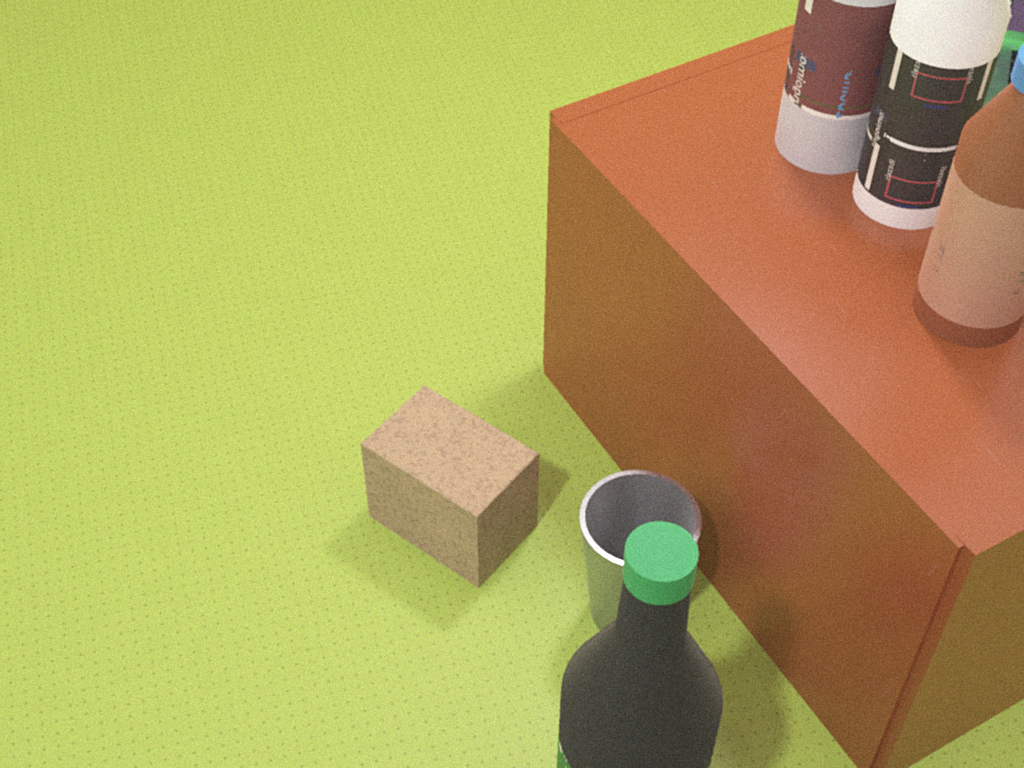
How far off is the bottle at 643,669 from whoever took this picture?
1: 61.7 cm
2: 206.5 cm
3: 112.9 cm
Answer: 1
How far off is the spot at pixel 530,274 from whoever took this picture?
1: 112.3 cm
2: 61.7 cm
Answer: 1
How far off is the spot at pixel 933,192 from whoever took this picture?
1: 125.3 cm
2: 79.2 cm
Answer: 2
How far off is the box at 451,484 from whoever took this picture?
1: 43.3 cm
2: 179.7 cm
3: 365.8 cm
4: 88.3 cm
Answer: 4
How far off is the spot at pixel 392,481 from whoever took this picture?
1: 60.8 cm
2: 90.9 cm
3: 40.7 cm
4: 136.0 cm
Answer: 2
How far off is the spot at pixel 132,530 from whoever took this picture?
1: 95.5 cm
2: 149.1 cm
Answer: 1
